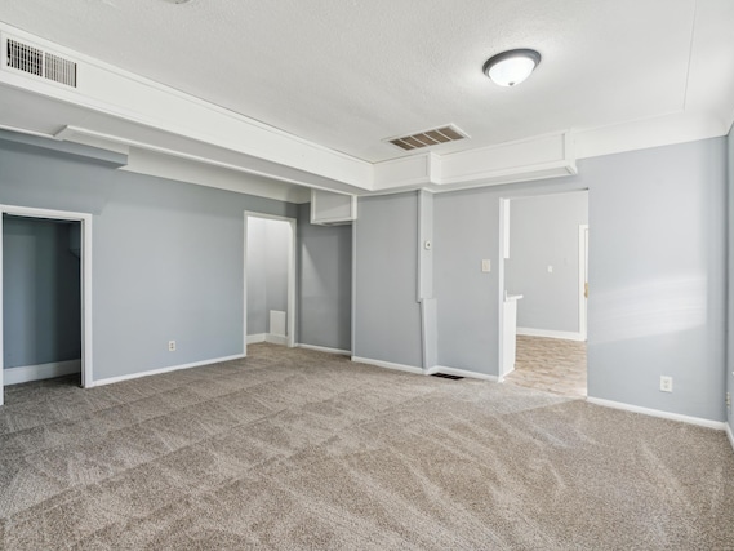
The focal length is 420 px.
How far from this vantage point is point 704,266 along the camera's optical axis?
3.36 m

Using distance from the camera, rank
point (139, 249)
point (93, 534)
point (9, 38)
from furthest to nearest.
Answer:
point (139, 249)
point (9, 38)
point (93, 534)

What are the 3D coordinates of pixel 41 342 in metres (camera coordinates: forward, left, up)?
(4.72, 3.66, -0.76)

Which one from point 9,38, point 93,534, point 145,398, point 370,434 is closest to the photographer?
point 93,534

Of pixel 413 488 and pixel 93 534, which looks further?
pixel 413 488

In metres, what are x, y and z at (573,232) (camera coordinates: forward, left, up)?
(7.58, -3.75, 0.77)

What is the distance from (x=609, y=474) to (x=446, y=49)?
8.95 feet

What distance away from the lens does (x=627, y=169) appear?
373 centimetres

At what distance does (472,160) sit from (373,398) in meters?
2.66

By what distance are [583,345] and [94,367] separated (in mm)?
6870

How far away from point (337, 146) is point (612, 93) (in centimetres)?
247

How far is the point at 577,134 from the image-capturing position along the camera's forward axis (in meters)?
3.93

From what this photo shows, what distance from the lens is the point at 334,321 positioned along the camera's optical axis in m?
6.24

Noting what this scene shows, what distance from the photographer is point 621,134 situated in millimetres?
3731

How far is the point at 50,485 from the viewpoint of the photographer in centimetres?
236

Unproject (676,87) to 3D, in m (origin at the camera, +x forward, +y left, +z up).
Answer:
(2.93, -2.18, 1.33)

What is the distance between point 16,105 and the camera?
260 centimetres

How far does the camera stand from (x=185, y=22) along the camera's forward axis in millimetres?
2226

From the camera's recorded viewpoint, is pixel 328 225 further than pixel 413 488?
Yes

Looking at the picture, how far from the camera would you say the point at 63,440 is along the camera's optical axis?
297 cm

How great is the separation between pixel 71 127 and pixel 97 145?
97 cm

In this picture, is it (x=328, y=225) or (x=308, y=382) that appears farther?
(x=328, y=225)

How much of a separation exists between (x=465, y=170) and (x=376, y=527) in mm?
3566
